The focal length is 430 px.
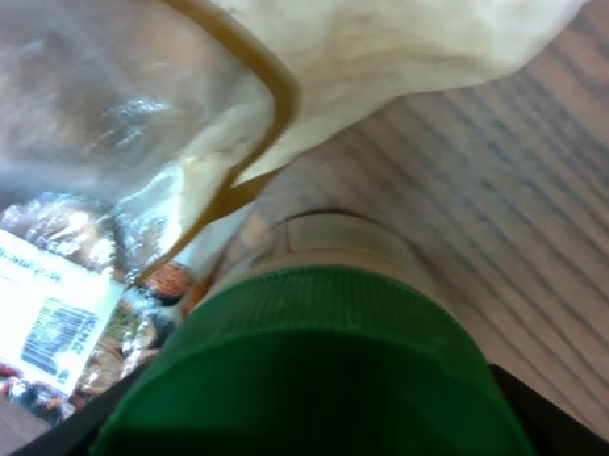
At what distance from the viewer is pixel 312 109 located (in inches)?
4.07

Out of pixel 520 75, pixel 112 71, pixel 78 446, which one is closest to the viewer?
pixel 78 446

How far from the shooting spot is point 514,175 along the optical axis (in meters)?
0.126

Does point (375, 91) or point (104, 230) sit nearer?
point (375, 91)

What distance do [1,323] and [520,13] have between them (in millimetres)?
149

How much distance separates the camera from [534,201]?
0.127 m

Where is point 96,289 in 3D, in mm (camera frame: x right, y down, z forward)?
(-59, 18, 126)

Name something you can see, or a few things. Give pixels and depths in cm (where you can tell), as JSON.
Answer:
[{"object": "green cap", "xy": [309, 376]}, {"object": "white barcode label", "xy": [13, 297], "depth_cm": 12.3}]

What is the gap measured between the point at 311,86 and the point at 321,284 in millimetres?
46

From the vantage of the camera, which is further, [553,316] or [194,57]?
[553,316]

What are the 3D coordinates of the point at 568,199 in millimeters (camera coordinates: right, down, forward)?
(82, -9, 126)

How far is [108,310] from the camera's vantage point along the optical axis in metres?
0.127

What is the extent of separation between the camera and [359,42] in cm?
7.9

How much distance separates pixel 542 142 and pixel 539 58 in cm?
2.4

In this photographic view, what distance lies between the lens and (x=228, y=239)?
0.453ft

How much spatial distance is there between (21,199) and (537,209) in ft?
0.483

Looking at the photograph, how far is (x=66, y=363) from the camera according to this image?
128 millimetres

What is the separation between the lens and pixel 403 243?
13.4 centimetres
